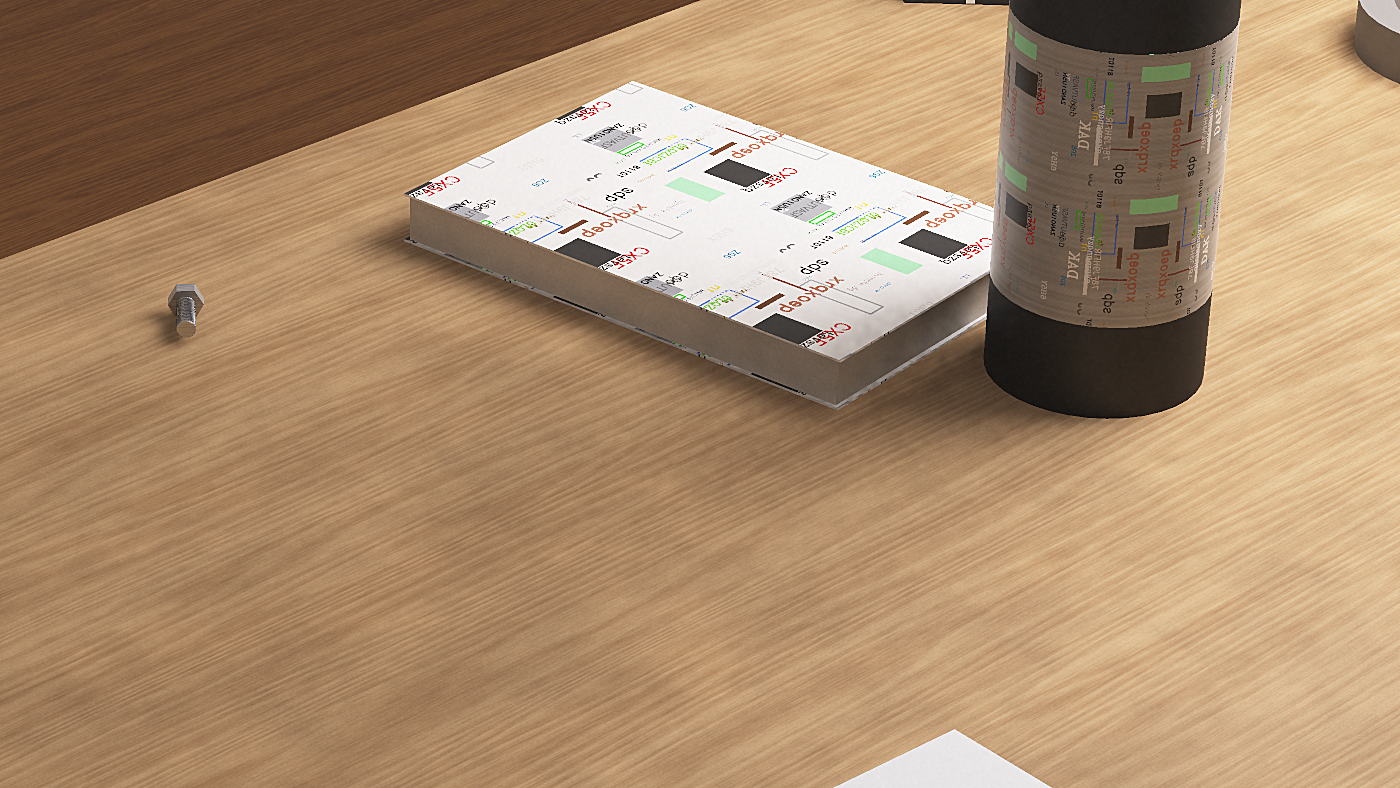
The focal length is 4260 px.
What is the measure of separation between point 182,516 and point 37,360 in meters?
0.138

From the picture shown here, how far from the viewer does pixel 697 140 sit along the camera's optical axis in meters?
1.826

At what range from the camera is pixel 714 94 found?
1.923 m

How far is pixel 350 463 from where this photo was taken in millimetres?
1614

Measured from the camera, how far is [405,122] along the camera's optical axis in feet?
6.186

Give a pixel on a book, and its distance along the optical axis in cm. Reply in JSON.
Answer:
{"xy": [720, 241], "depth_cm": 174.1}

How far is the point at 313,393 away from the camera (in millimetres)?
1662

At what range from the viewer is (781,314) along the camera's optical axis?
1.686 meters

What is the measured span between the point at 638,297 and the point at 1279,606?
12.22 inches

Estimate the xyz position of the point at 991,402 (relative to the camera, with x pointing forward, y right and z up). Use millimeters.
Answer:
(1674, 115, -3)

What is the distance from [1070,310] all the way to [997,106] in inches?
11.52

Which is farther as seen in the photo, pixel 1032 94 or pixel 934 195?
pixel 934 195

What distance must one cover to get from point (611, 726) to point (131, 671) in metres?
0.169

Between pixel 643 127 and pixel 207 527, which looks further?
pixel 643 127

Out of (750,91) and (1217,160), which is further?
(750,91)

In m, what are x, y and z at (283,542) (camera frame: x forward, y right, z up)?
(1.561, -0.153, -0.054)

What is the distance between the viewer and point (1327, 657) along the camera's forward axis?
1514mm

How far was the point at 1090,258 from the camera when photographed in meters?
1.633
